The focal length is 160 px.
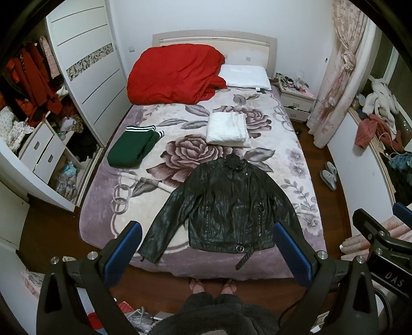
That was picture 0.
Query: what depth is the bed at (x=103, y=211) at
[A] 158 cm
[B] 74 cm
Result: [B]
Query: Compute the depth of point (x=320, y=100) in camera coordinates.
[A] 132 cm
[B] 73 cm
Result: [A]
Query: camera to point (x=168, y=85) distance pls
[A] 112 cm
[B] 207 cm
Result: [A]
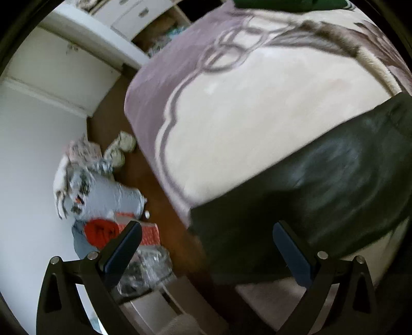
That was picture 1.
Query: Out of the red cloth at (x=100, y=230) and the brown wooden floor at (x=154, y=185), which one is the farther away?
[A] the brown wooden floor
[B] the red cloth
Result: [A]
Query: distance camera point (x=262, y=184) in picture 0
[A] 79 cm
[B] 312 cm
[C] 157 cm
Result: [A]
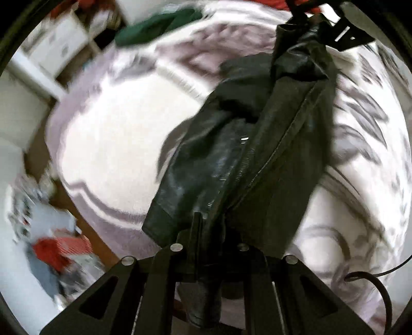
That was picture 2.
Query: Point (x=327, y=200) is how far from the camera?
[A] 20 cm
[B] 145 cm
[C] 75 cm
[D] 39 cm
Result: [A]
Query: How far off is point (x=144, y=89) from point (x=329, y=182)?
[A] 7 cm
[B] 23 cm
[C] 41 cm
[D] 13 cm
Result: [C]
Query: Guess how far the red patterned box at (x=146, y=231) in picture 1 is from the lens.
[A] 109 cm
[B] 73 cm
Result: [B]
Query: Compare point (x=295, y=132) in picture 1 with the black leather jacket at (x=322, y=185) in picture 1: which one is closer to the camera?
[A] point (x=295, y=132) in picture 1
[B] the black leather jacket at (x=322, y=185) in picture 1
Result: [B]
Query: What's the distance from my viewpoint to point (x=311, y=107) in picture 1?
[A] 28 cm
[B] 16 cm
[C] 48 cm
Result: [B]
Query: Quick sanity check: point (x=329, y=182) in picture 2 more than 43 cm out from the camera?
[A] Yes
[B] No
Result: [B]
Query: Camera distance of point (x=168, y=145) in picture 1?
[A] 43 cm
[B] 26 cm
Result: [B]
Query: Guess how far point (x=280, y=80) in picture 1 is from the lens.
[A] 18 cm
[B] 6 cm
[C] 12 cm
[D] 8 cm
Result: [A]
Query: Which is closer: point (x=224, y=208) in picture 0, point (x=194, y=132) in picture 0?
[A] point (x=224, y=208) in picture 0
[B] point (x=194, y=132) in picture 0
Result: [A]
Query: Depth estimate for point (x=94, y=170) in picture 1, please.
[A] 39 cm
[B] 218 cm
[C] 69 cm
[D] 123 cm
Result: [C]
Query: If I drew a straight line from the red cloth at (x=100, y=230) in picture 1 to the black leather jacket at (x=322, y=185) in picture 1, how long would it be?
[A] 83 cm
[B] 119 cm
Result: [A]
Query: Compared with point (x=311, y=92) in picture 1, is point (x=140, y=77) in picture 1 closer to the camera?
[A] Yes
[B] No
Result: [B]
